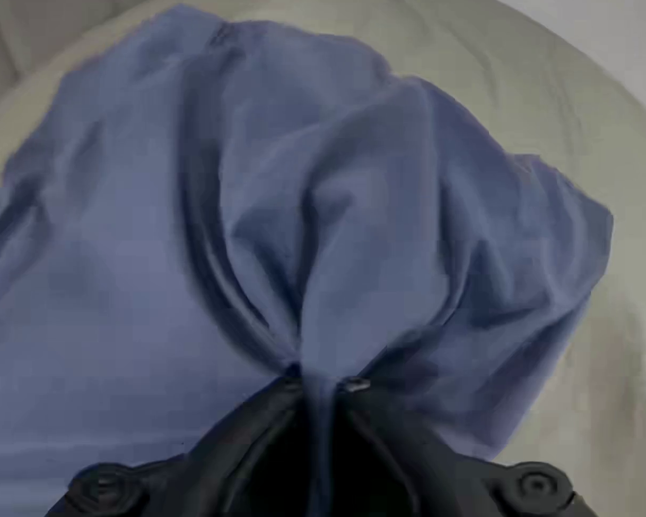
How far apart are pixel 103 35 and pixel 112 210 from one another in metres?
0.292

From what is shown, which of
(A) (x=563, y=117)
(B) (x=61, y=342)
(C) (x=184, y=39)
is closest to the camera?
(B) (x=61, y=342)

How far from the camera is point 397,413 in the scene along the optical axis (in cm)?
7.4

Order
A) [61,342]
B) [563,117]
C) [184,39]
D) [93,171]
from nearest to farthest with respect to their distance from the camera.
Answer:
[61,342], [93,171], [184,39], [563,117]

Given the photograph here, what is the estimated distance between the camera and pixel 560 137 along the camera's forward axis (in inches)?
8.29

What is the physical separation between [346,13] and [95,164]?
30.3 cm

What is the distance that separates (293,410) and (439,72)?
272 millimetres

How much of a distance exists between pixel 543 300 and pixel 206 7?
1.403 feet

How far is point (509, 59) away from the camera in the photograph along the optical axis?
0.918ft

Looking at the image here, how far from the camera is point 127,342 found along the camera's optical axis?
117mm

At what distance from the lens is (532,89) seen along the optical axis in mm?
248

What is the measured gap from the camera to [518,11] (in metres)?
0.522

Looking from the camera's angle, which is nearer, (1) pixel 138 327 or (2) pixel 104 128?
(1) pixel 138 327

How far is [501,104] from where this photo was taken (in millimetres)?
212

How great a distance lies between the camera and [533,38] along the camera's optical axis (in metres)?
0.391

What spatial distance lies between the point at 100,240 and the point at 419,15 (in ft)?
1.420

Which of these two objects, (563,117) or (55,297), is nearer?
(55,297)

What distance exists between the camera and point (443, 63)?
23.0cm

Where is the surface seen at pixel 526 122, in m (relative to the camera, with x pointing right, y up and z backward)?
(0.180, 0.117, -0.207)

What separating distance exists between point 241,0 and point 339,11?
0.413 ft

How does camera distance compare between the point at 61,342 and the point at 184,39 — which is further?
the point at 184,39

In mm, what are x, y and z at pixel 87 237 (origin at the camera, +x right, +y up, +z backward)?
(-120, 9, -124)

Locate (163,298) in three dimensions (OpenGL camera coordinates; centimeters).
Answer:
(-7.2, -1.9, -12.5)
